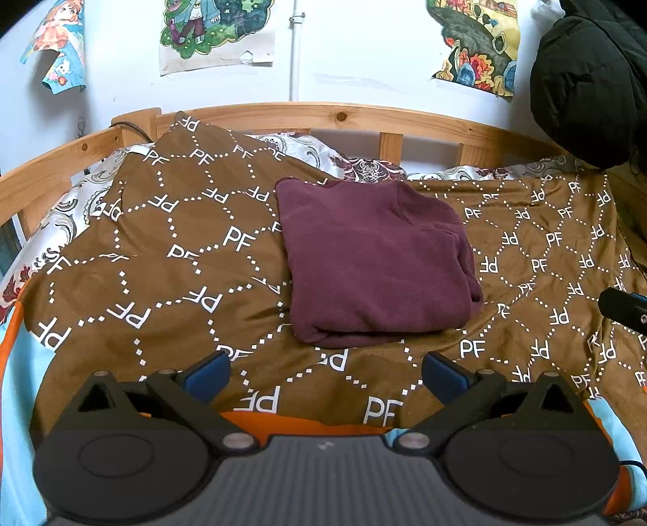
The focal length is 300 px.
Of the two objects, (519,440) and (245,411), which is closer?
(519,440)

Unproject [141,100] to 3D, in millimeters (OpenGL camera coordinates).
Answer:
(-427, 416, -500)

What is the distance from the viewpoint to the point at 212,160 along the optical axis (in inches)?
15.07

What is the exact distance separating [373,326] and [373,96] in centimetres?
54.0

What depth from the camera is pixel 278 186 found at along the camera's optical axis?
0.415 metres

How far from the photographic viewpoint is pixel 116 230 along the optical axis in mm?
262

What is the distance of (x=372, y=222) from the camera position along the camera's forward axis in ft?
1.240

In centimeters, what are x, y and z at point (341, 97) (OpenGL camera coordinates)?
(3.2, 39.9, -56.2)

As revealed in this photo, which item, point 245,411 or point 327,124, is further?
point 327,124

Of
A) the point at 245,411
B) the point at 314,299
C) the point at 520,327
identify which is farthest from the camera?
the point at 520,327

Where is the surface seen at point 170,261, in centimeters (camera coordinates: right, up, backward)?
(-15.6, 2.0, -26.9)

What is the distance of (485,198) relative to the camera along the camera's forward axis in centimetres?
46.9

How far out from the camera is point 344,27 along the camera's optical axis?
465mm

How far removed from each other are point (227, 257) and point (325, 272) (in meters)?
0.121

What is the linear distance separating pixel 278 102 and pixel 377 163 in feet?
0.781

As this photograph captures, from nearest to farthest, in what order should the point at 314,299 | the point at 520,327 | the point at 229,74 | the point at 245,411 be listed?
the point at 245,411 → the point at 314,299 → the point at 520,327 → the point at 229,74

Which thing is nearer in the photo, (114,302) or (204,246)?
(114,302)

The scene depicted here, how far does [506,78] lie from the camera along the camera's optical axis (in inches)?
20.65

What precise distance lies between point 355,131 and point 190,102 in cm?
37.3

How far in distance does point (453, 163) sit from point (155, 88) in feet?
2.337

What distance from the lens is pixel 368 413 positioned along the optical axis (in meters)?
0.220

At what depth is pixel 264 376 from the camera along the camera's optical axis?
24.3 cm

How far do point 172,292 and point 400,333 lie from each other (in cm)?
22.3
